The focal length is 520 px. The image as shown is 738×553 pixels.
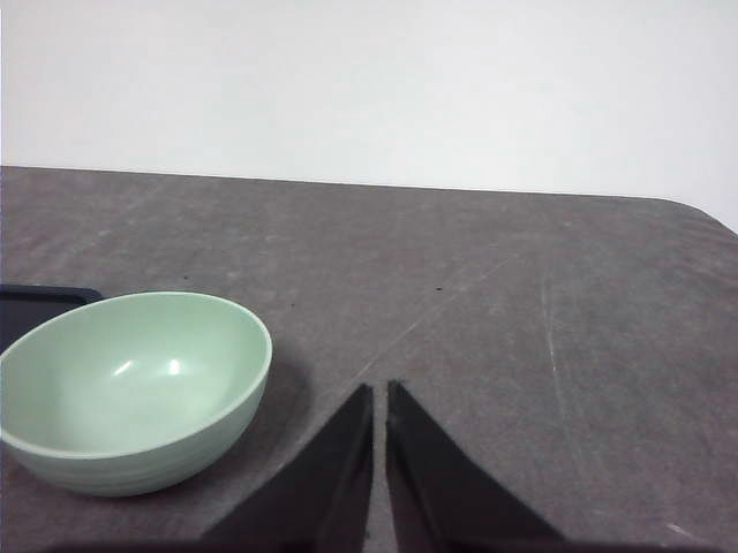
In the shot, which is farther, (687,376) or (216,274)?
(216,274)

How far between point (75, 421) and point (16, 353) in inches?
2.16

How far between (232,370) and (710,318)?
40.0 centimetres

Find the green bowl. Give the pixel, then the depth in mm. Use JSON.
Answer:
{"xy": [133, 386], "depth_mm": 336}

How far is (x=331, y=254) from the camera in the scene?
0.524 metres

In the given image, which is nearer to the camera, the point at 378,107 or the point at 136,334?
the point at 136,334

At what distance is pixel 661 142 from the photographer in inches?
27.62

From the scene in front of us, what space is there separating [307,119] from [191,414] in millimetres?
468

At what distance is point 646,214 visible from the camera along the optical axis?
2.253 ft

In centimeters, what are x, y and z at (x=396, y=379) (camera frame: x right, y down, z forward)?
(1.2, 7.2, 35.6)

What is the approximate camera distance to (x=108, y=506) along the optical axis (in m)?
0.257

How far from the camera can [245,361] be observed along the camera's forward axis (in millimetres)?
319

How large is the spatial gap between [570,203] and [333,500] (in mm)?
702

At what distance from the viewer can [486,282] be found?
1.605 feet

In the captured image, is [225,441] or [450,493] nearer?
[450,493]

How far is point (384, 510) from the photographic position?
0.265m

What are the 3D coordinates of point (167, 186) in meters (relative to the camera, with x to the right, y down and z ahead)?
(-0.271, -0.115, 0.673)

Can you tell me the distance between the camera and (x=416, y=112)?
68.3cm
